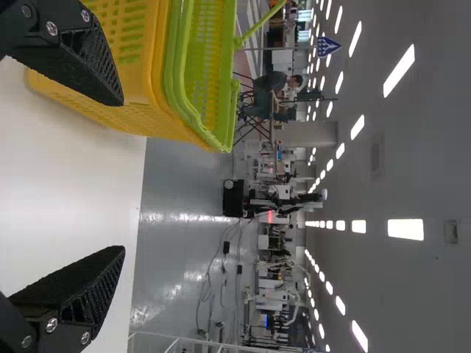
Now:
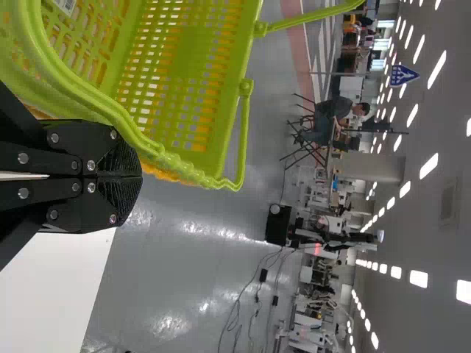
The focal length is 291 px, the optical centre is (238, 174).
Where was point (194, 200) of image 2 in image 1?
[157, 184]
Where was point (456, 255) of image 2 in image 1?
[385, 200]
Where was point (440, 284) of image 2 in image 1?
[375, 226]
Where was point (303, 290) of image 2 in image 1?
[262, 256]
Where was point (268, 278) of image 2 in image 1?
[231, 249]
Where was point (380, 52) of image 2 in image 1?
[304, 23]
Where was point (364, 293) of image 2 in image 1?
[316, 249]
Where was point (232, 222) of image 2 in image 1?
[192, 203]
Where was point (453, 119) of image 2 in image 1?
[373, 83]
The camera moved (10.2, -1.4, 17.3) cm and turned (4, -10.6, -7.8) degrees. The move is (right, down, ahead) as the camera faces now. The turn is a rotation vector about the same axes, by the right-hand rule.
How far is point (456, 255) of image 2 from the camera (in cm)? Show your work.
Same point in image 1: (385, 200)
Lens distortion: small
Without the rotation = (385, 200) rotated by (-4, 10.6, 7.8) degrees = (455, 252)
Disparity in y = 252 - 255 = -3 px, too small to triangulate
Estimated depth ≈ 417.5 cm
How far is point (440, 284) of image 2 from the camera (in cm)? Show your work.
Same point in image 1: (375, 226)
Lens distortion: small
Without the rotation = (375, 226) rotated by (-4, 10.6, 7.8) degrees = (440, 279)
Disparity in y = 279 - 284 = -5 px, too small to triangulate
Estimated depth ≈ 450.6 cm
